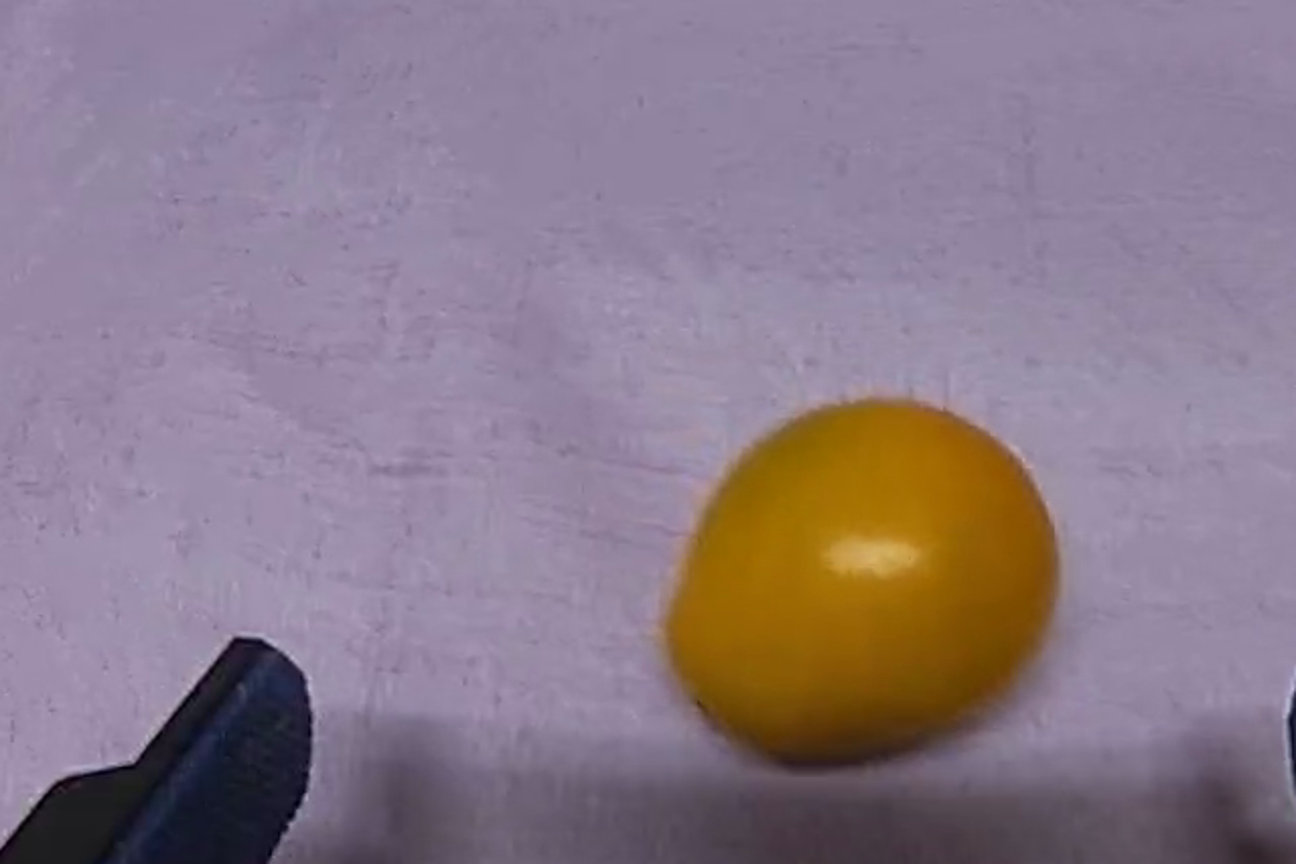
### width of the smooth orange fruit at x=869, y=568?
A: 2 centimetres
B: 4 centimetres
B

### Is the smooth orange fruit at x=869, y=568 nearer to the camera than the purple cloth at x=315, y=110, or the other way round?
A: the purple cloth
B: the smooth orange fruit
B

